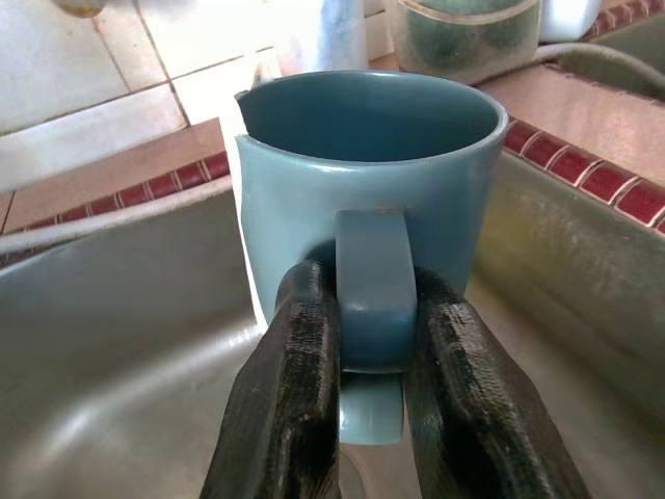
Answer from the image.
The depth of the surface at [366, 173] is 8.5 cm.
From the surface at [110, 59] to the surface at [641, 99] it is 33.4 cm.
Of the surface at [205, 364] and the surface at [641, 99], the shallower in depth is the surface at [641, 99].
